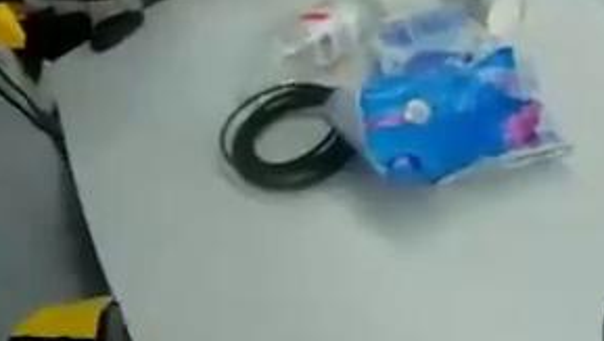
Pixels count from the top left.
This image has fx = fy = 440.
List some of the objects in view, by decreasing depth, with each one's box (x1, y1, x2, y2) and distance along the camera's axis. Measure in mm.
blue plastic package: [370, 6, 500, 75]; 421 mm
black cable coil: [219, 84, 355, 190]; 359 mm
blue plastic package: [355, 46, 564, 184]; 300 mm

